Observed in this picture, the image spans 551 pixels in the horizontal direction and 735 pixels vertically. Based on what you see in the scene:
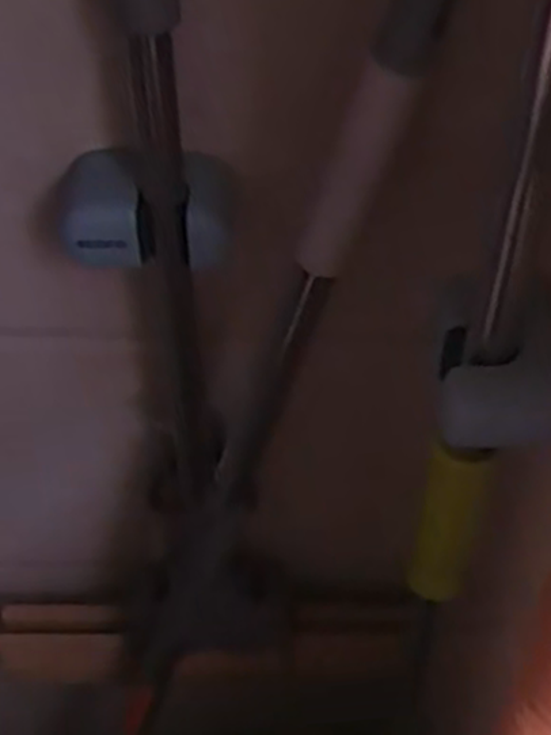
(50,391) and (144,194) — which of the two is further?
(50,391)

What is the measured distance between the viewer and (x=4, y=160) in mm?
647

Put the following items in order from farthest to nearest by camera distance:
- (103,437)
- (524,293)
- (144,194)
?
(103,437) → (144,194) → (524,293)

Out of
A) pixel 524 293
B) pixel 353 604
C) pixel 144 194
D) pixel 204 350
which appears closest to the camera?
pixel 524 293

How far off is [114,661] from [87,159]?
52.5 centimetres

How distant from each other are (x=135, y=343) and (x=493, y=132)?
0.299 meters

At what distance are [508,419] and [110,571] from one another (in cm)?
58.9

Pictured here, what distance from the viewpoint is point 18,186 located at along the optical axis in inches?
26.00

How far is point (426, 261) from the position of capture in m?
0.701

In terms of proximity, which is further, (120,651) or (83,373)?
(120,651)

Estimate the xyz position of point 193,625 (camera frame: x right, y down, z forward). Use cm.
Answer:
(-7.1, 22.6, 91.3)

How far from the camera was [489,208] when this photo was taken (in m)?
0.667

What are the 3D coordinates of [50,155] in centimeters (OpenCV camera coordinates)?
(-13.2, -12.5, 64.4)

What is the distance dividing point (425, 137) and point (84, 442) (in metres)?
0.390

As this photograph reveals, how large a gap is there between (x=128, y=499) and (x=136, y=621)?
12.1cm

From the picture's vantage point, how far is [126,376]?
796 millimetres

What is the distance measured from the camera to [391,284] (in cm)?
71.9

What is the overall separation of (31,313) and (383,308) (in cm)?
24.6

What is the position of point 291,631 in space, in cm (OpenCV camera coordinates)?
(1.5, 24.4, 96.0)

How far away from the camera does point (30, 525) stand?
95.6 cm

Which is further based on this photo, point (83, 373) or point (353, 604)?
point (353, 604)

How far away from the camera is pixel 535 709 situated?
1.018 feet

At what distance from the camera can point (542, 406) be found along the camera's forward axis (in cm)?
49.0
